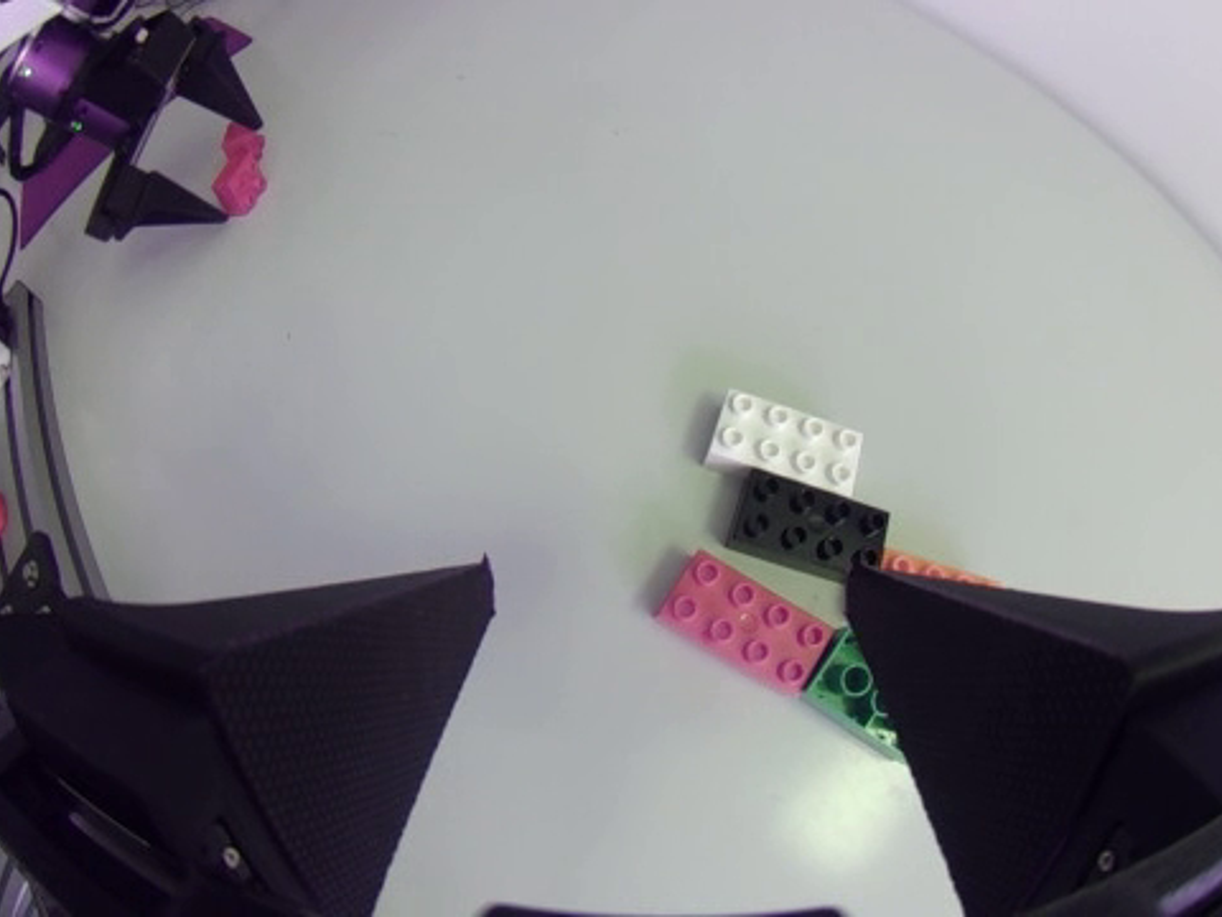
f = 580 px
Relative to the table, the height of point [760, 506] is 1.8 centimetres.
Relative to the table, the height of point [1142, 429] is 0.0 centimetres.
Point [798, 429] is 1.6 centimetres above the table.
